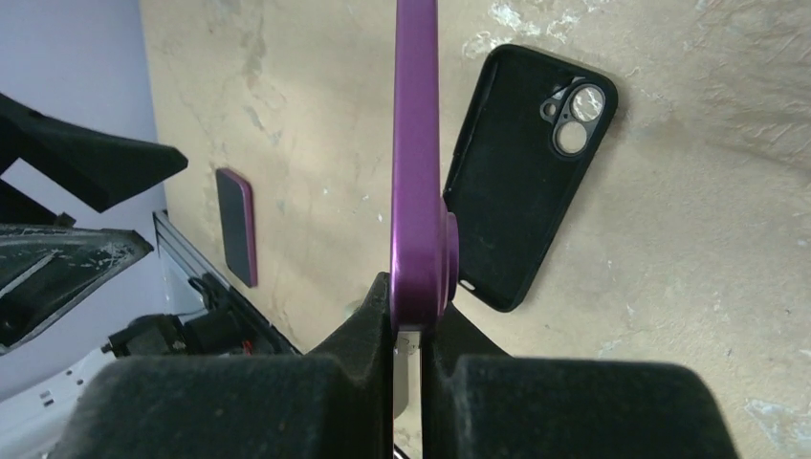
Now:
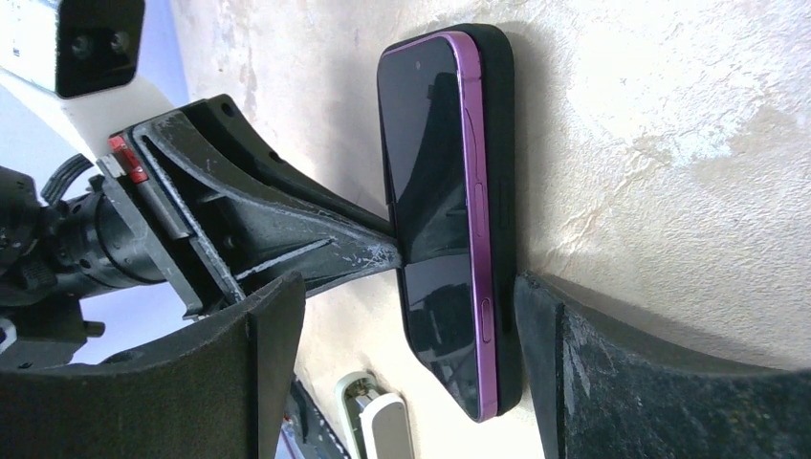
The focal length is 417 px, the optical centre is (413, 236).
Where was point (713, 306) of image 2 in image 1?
[639, 216]
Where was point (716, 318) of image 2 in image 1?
[640, 223]
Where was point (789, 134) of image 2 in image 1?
[679, 130]
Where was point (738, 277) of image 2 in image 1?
[652, 200]
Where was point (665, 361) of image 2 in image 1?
on the gripper
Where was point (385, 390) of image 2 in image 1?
hidden
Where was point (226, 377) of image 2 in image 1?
on the gripper
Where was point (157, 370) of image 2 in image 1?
on the gripper
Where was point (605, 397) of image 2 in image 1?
on the gripper
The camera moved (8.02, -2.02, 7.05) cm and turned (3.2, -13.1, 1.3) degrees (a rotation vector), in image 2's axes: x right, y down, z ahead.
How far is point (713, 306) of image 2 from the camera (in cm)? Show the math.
Match in image 1: (639, 216)
Lens distortion: small
With the camera's turn undone = (639, 216) rotated by (-3.2, 13.1, -1.3) degrees = (782, 231)
Disparity in y = 231 − 306 = -75 px
Pixels from centre = 231 − 236 = -5 px
Depth = (focal length × move down − pixels from centre × move ahead) / disparity = (417 × (-2.02) − (-5) × 7.05) / (-75) = (-842.34 − (-35.25)) / (-75) = -807.09 / (-75) = 10.8 cm
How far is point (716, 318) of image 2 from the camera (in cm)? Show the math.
Match in image 1: (640, 223)
Lens distortion: small
With the camera's turn undone = (640, 223) rotated by (-3.2, 13.1, -1.3) degrees = (784, 239)
Disparity in y = 239 − 318 = -79 px
Pixels from centre = 239 − 236 = 3 px
Depth = (focal length × move down − pixels from centre × move ahead) / disparity = (417 × (-2.02) − 3 × 7.05) / (-79) = (-842.34 − 21.15) / (-79) = -863.49 / (-79) = 10.9 cm
